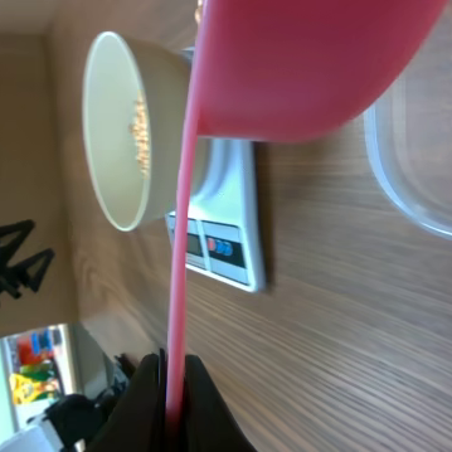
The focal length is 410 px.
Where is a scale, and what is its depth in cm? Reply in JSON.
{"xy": [223, 248], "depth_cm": 37.9}
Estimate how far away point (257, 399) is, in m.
0.399
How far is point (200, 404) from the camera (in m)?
0.069
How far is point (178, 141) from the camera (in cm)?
30.1
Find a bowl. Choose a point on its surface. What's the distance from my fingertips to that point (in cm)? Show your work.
Where the fingertips would meet: pixel (172, 374), depth: about 9.5 cm
Bowl: pixel (136, 72), depth: about 28.2 cm
Ahead = object depth - fingertip depth = 28.2 - 9.5 = 18.7 cm
Right of the fingertips: about -2.5 cm
Down from the fingertips: about -14.0 cm
Total distance = sqrt(ahead^2 + right^2 + down^2) = sqrt(18.7^2 + (-2.5)^2 + (-14.0)^2) = 23.5 cm
